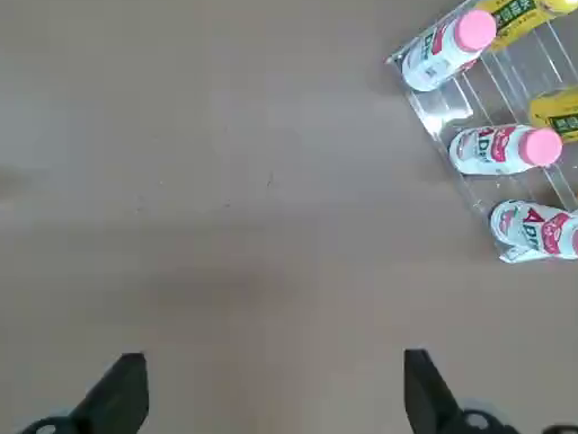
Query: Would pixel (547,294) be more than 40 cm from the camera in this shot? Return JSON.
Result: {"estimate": true}
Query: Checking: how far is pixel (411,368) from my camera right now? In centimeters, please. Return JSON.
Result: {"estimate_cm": 13.0}
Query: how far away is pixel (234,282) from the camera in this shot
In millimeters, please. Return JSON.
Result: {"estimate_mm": 672}
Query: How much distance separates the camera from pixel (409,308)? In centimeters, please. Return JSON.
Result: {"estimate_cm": 67.5}
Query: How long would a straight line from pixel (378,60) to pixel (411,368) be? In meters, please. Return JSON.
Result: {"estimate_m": 0.577}
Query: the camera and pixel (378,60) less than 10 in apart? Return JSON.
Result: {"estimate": false}
